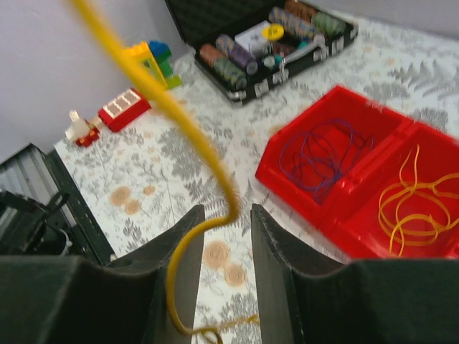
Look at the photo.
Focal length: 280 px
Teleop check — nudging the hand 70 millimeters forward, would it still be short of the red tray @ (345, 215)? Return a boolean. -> true
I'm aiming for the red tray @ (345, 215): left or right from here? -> right
